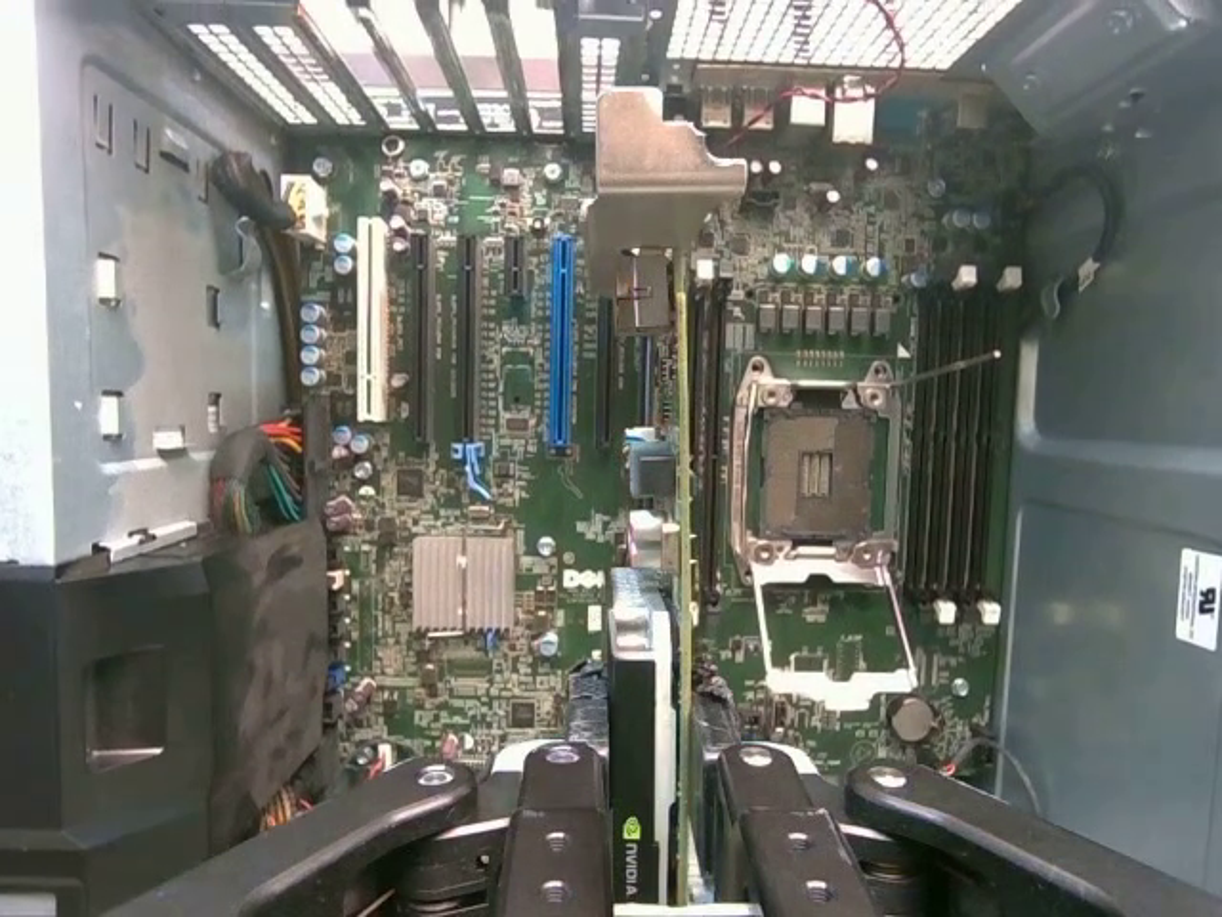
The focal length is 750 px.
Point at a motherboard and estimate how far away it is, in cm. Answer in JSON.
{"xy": [506, 430], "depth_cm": 33.7}
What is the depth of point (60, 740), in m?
0.19
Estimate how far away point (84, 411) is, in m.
0.20
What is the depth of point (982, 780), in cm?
35.3
